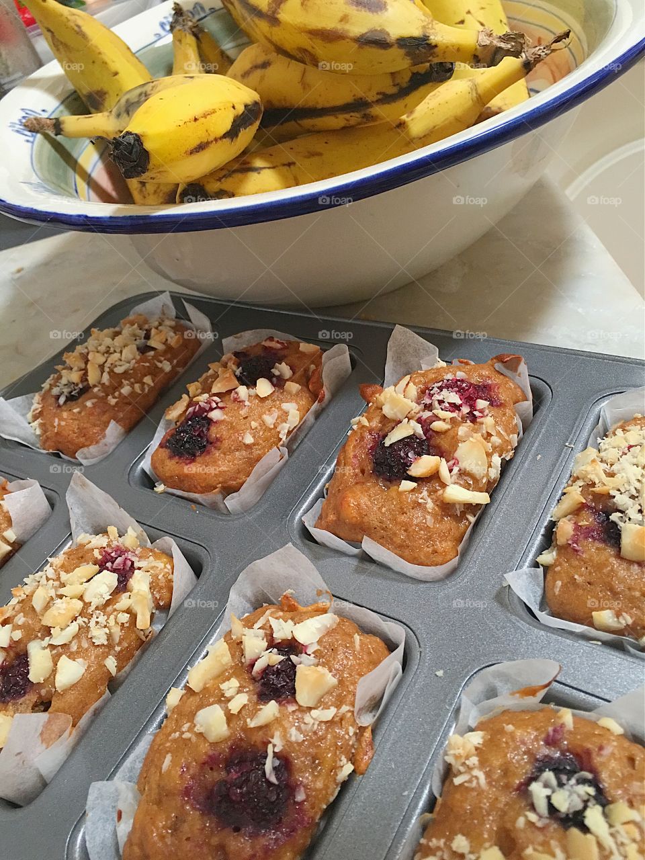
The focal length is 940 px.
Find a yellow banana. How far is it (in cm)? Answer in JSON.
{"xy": [366, 140], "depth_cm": 35.3}
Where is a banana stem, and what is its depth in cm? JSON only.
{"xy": [74, 125], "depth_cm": 35.9}
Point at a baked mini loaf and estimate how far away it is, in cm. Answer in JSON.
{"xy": [424, 460], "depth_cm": 31.7}
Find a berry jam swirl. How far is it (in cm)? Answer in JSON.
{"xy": [244, 792], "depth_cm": 26.5}
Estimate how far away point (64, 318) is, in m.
0.48
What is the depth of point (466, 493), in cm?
30.9
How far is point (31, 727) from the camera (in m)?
0.29
